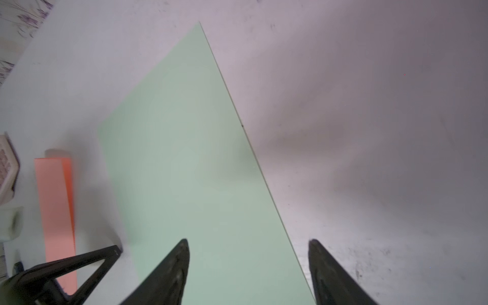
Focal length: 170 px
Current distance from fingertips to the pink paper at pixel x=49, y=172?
40.2 cm.

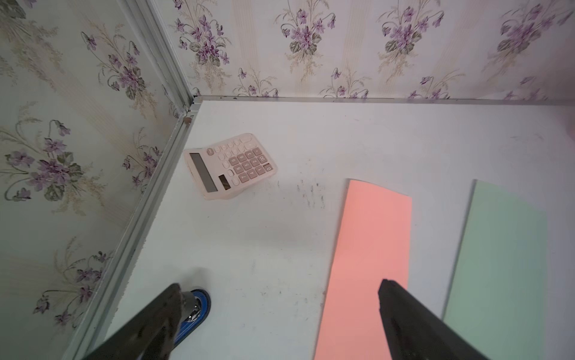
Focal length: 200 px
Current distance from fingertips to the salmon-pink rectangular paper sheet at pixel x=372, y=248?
27.9 cm.

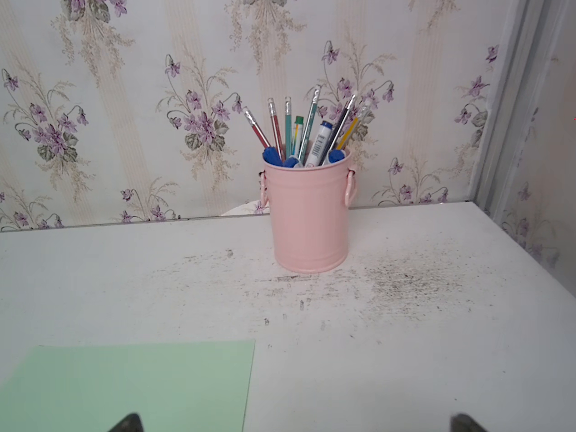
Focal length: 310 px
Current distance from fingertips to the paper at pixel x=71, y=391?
24.1 cm.

